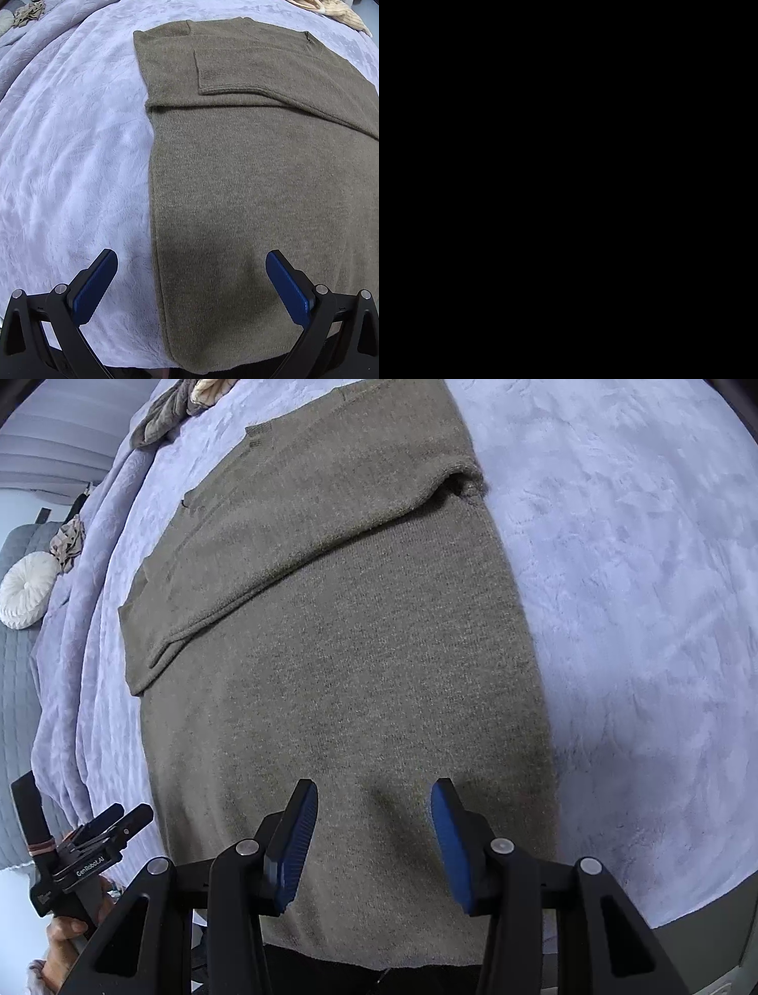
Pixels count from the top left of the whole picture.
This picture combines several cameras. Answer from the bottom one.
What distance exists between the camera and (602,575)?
12.2 centimetres

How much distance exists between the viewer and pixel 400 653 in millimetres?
157

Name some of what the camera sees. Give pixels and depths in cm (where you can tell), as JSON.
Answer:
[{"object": "grey quilted cover", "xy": [5, 718]}, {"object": "round white pleated cushion", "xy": [26, 598]}, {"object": "sweater", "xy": [341, 666], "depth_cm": 17.1}]

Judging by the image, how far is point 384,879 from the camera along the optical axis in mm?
151

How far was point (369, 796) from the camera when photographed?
15.9 cm

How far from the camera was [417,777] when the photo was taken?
148 mm

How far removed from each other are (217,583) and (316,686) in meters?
0.147

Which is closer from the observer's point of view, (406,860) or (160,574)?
(406,860)

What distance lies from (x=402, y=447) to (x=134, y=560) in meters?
0.454

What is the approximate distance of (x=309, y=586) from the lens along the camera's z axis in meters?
0.186

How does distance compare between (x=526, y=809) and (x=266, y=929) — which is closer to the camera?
(x=526, y=809)

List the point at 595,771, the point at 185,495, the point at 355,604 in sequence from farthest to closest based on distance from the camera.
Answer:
the point at 185,495, the point at 355,604, the point at 595,771

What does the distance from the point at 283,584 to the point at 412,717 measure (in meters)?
0.125

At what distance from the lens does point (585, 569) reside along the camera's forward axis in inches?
5.00

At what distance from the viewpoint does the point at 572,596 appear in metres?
0.131

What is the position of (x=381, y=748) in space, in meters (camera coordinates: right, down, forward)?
(0.001, 0.031, 0.158)

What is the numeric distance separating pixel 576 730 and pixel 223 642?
0.791 feet

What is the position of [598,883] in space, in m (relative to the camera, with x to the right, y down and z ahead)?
(0.057, 0.049, 0.053)
